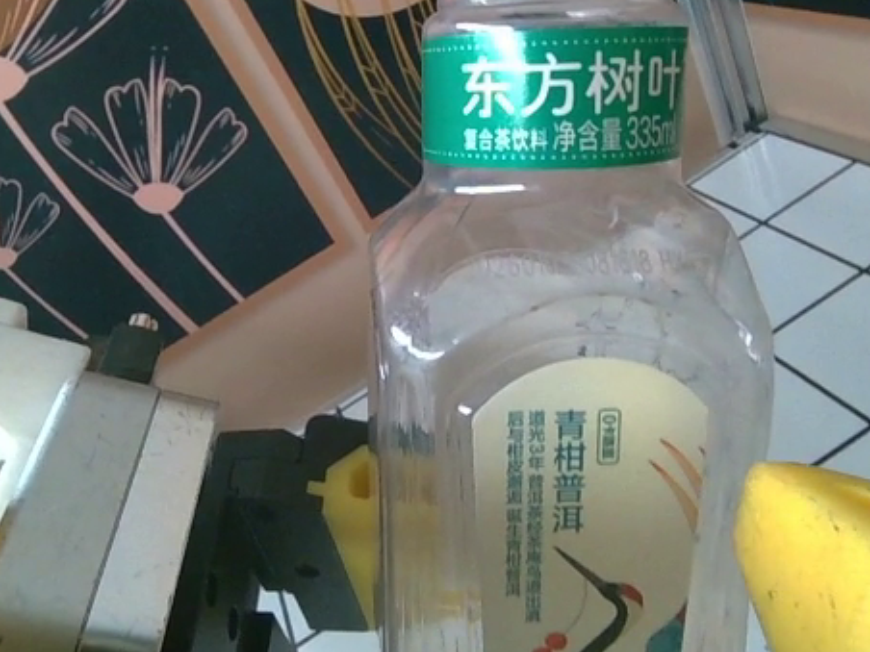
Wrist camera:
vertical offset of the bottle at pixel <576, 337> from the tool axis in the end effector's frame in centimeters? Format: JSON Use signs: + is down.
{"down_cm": -1.4}
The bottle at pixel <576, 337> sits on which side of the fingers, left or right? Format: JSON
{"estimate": "right"}
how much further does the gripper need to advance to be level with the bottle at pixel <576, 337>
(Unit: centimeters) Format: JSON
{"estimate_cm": 1.7}
